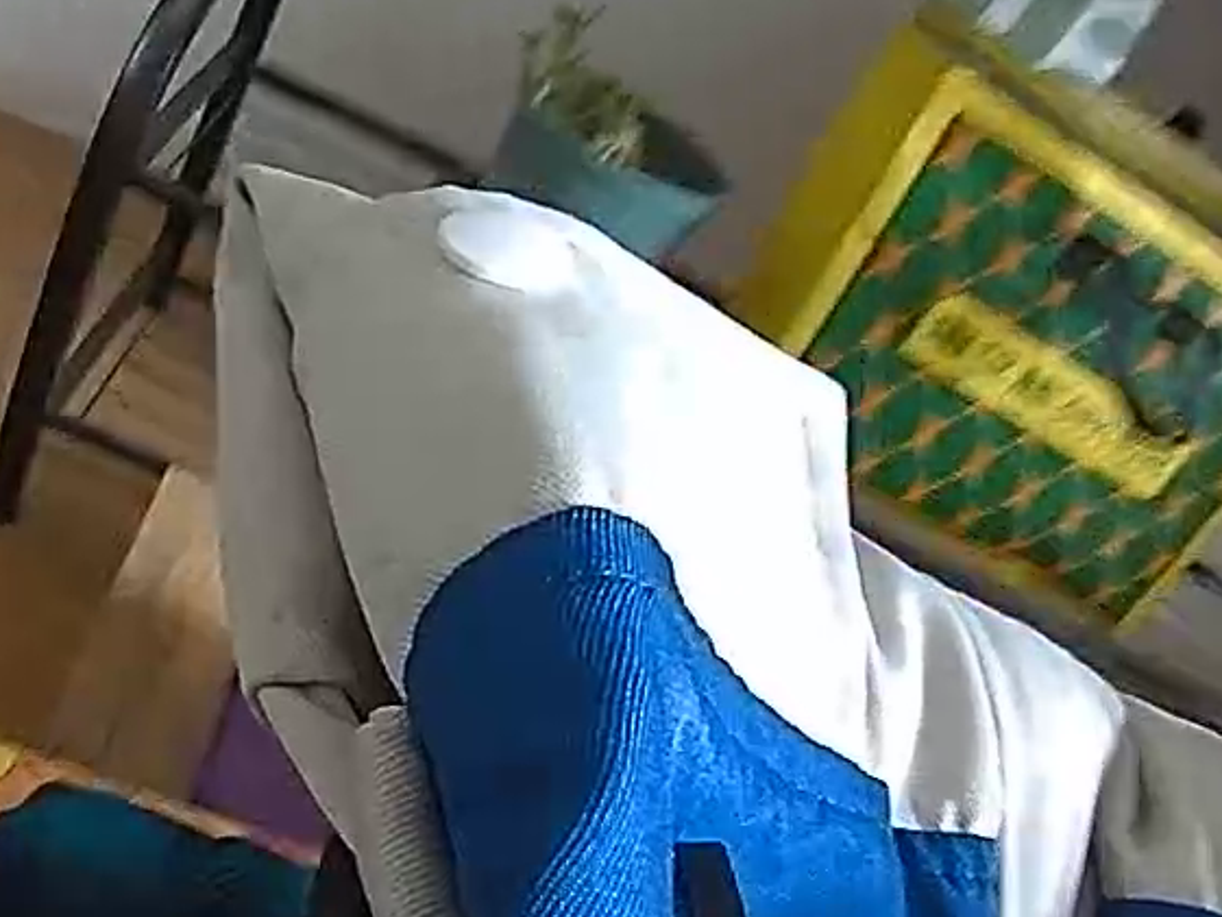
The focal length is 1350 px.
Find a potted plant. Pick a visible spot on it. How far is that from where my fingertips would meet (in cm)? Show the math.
Where the fingertips would meet: at (513, 893), depth ≈ 13.1 cm
Potted plant: at (591, 149), depth ≈ 77.7 cm
Forward = object depth - fingertip depth = 77.7 - 13.1 = 64.6 cm
Right of the fingertips ≈ 4.5 cm
Down from the fingertips ≈ -26.9 cm
Total distance = √(forward² + right² + down²) = √(64.6² + 4.5² + (-26.9)²) = 70.1 cm
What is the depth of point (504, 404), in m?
0.12
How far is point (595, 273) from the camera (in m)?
0.14
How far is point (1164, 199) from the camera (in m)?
0.77
